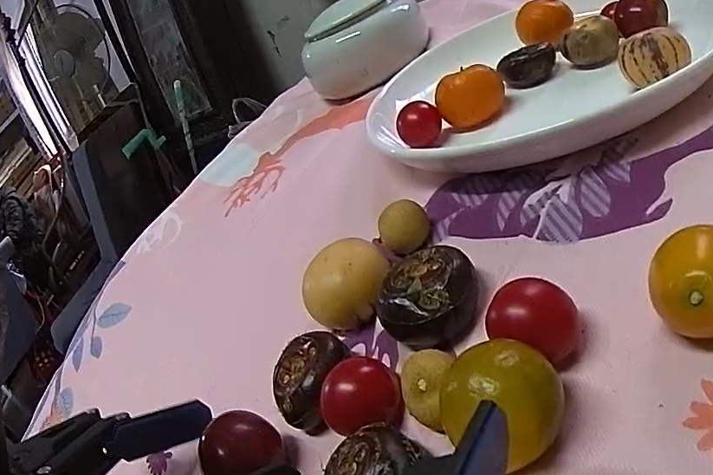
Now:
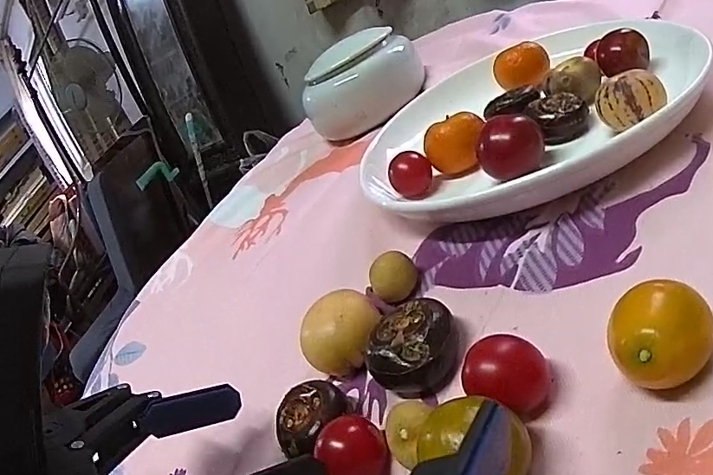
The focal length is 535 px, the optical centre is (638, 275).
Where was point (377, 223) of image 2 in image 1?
[383, 175]
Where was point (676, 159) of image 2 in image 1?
[701, 118]
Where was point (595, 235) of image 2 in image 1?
[621, 187]
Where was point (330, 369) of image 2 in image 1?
[334, 323]
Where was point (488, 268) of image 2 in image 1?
[506, 218]
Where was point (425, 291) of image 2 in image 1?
[439, 241]
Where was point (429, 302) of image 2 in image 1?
[447, 250]
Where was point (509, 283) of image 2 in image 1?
[531, 233]
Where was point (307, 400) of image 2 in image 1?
[305, 353]
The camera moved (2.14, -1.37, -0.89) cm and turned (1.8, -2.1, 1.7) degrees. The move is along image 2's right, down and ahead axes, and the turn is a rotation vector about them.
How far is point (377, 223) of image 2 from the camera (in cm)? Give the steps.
Match in image 1: (383, 175)
Lens distortion: too large to triangulate
Estimated depth ≈ 33.0 cm
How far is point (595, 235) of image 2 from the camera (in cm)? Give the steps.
Match in image 1: (621, 187)
Lens distortion: small
With the camera's turn undone = (621, 187) rotated by (-1.8, 2.1, -1.7) degrees = (638, 204)
Disparity in x = 638 − 595 = 43 px
Pixels from centre = 638 − 638 = 0 px
Depth = (focal length × move right − pixels from centre × move ahead) / disparity = (535 × 2.14 − 0 × (-0.89)) / 43 = (1144.9 − 0) / 43 = 1144.9 / 43 = 26.6 cm
